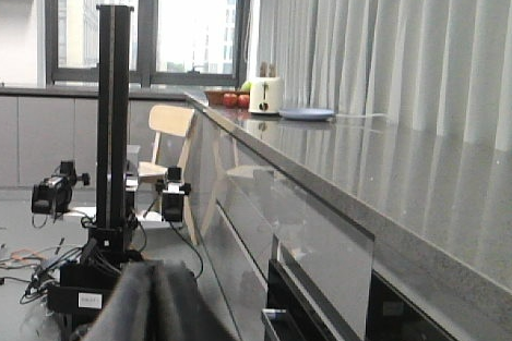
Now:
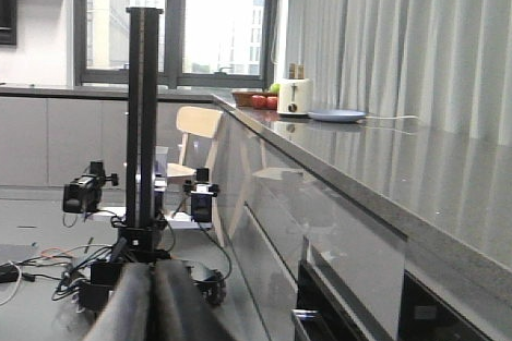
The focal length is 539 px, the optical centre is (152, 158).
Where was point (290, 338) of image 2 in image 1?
[261, 337]
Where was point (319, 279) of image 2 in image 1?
[289, 278]
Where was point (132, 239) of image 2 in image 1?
[103, 239]
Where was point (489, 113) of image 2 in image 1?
[455, 112]
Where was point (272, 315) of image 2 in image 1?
[243, 314]
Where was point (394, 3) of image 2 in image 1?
[363, 3]
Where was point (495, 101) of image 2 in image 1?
[460, 100]
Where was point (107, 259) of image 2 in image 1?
[78, 261]
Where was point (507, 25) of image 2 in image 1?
[472, 24]
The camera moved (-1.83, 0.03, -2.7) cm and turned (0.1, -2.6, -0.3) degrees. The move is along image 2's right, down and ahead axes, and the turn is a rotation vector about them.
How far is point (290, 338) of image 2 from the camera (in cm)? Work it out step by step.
Same point in image 1: (261, 337)
Lens distortion: small
With the camera's turn undone = (261, 337) rotated by (-0.1, 2.6, 0.3) degrees = (286, 341)
Parallax in x = 286 - 290 = -4 px, too small to triangulate
Estimated depth ≈ 165.0 cm
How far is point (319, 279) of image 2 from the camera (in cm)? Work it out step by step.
Same point in image 1: (289, 278)
Lens distortion: small
With the camera's turn undone = (289, 278) rotated by (-0.1, 2.6, 0.3) degrees = (315, 281)
Parallax in x = 315 - 319 = -4 px, too small to triangulate
Estimated depth ≈ 134.9 cm
